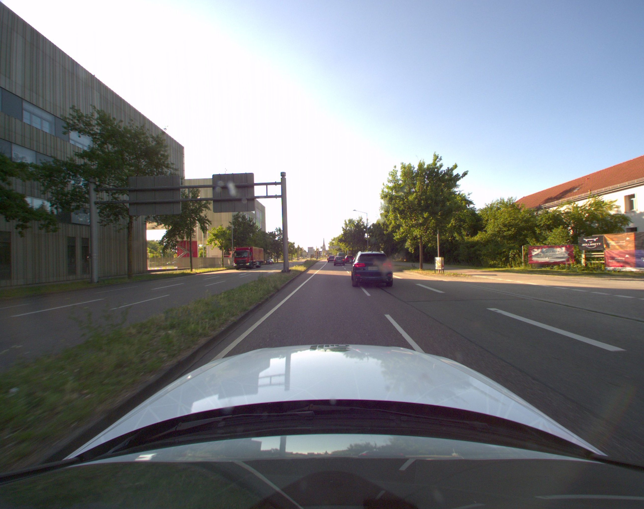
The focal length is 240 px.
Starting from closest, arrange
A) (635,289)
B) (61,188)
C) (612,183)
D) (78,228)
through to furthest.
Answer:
1. (635,289)
2. (61,188)
3. (78,228)
4. (612,183)

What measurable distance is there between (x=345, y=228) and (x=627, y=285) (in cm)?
6170

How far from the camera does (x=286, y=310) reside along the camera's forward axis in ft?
22.7

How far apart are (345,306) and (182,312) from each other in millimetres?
4293

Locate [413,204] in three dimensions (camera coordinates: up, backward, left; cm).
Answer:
(381, -1925, -695)

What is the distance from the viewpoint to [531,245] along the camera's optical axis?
1985 centimetres

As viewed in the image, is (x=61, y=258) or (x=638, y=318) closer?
(x=638, y=318)

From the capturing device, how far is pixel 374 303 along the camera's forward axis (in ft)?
25.1

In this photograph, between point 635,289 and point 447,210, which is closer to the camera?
point 635,289

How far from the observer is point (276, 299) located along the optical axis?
854cm

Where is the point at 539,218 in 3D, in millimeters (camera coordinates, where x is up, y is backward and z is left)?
(3130, -22079, -19522)

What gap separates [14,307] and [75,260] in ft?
58.5

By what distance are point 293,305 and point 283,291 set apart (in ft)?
10.7

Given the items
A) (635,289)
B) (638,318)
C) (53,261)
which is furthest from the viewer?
(53,261)

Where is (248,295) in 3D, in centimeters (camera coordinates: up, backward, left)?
(-136, -780, 254)

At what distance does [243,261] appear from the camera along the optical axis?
1424 inches

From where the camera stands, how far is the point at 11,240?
18673 mm

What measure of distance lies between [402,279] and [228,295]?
439 inches

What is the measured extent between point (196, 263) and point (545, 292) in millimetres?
49103

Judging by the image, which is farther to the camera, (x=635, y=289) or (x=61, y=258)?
(x=61, y=258)

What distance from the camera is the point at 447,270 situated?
2096 centimetres

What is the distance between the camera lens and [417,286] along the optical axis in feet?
38.9

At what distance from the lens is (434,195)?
19.1 m
